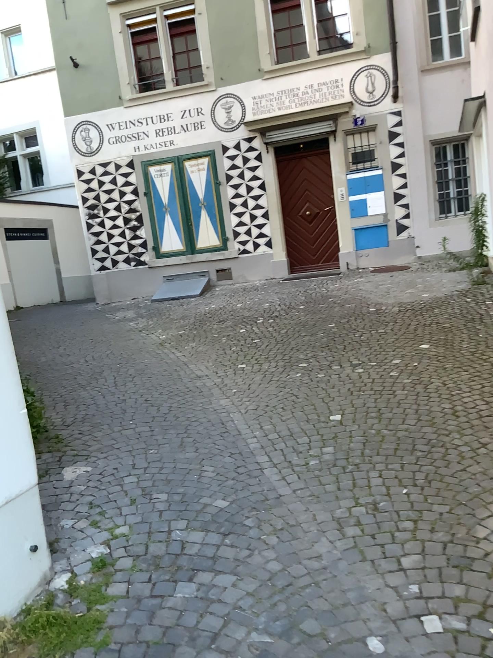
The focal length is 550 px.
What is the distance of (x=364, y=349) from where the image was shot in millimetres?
4777

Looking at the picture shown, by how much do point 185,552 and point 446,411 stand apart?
1.87m

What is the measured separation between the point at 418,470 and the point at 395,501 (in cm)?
30

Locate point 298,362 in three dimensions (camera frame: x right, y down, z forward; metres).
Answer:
(0.46, 0.36, 4.82)

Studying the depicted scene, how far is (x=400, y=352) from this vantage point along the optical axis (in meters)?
4.53

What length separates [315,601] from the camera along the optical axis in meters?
1.92

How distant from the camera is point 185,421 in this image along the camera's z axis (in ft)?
12.5

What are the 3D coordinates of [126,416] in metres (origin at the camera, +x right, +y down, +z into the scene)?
(-0.87, 0.69, 3.99)

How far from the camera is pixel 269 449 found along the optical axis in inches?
128

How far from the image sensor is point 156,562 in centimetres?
219

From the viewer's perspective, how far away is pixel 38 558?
203 cm

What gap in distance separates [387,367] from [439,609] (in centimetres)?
255

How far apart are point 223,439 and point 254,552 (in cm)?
125

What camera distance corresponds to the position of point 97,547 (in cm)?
232

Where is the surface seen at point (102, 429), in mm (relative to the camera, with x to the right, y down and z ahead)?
(-978, 736, 3748)

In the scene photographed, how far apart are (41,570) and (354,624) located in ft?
3.75

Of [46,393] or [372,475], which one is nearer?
[372,475]

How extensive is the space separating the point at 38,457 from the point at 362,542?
6.60 ft

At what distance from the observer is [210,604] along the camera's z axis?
6.35 ft
